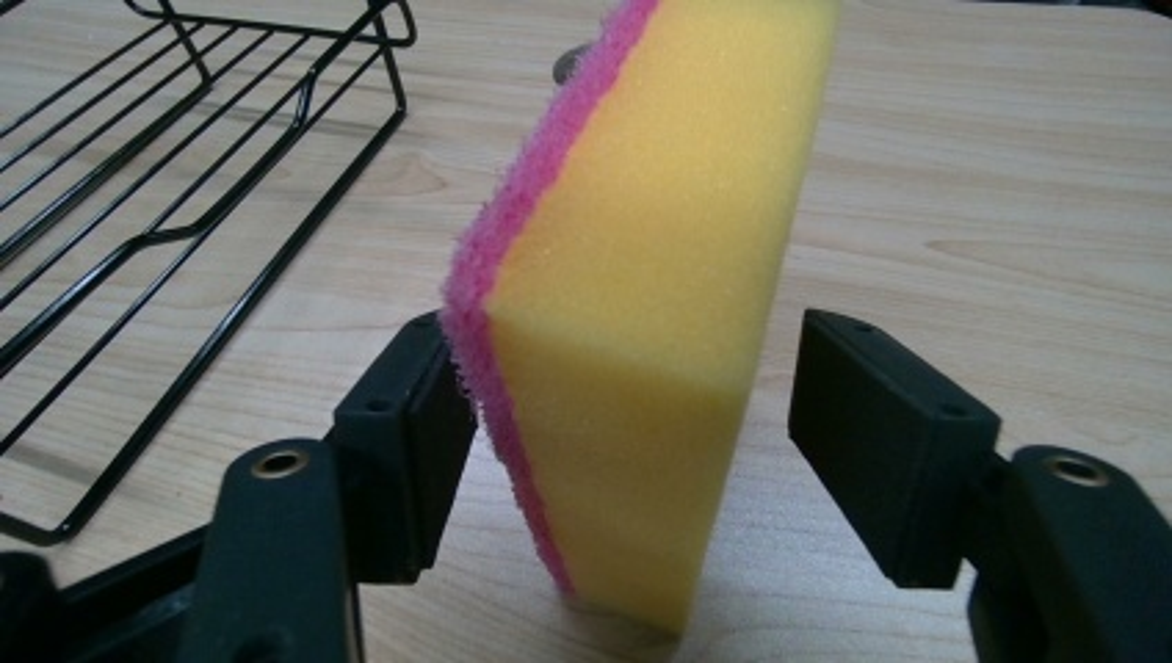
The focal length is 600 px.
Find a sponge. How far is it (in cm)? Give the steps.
Pixel: (609, 291)
Edges: (461, 246), (764, 319)
Apparent size = sqrt((764 - 461)^2 + (319 - 246)^2) = 312 px
True size: about 2.8 cm
Distance = focal length * true size / apparent size = 600 * 2.8 / 312 = 5.4 cm
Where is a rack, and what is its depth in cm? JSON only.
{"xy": [197, 109], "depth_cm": 27.5}
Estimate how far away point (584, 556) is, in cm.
10.5
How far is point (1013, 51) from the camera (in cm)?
26.6
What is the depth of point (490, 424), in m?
0.07
